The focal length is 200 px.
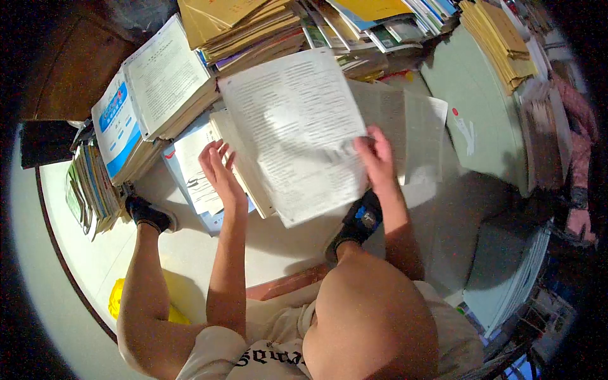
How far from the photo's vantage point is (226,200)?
34.4 centimetres

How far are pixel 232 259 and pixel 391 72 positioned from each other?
0.68 meters

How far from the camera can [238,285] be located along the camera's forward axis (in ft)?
1.13

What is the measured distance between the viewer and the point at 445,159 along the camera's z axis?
0.58 meters

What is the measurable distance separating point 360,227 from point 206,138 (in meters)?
0.48

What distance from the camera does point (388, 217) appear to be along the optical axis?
0.38m

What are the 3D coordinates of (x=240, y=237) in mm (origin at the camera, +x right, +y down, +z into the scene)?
(-135, 97, 368)

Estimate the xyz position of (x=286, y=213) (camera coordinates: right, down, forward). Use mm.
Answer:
(-40, 46, 361)

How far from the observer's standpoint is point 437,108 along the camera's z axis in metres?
0.53

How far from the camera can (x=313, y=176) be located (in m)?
0.34

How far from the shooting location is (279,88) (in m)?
0.30

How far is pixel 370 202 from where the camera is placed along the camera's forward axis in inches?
21.33

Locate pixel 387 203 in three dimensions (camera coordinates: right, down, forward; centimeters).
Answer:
(16.0, 3.0, 36.9)

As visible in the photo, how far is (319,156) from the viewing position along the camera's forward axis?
33.8 centimetres

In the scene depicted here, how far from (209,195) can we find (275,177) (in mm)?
249

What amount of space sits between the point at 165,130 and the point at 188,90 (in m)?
0.13
